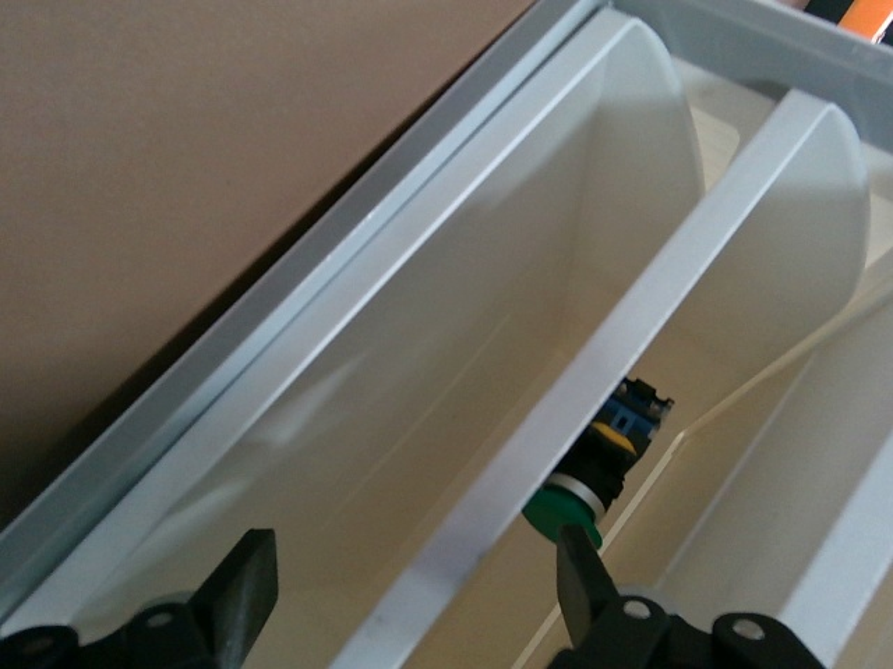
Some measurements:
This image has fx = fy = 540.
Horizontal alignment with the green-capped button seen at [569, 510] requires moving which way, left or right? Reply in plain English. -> To center on the green-capped button seen at [569, 510], the arm must translate right.
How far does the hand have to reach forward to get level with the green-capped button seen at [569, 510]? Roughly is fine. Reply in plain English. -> Along the gripper's pointing direction, the green-capped button seen at [569, 510] lies ahead of the fingertips by 0.05 metres.
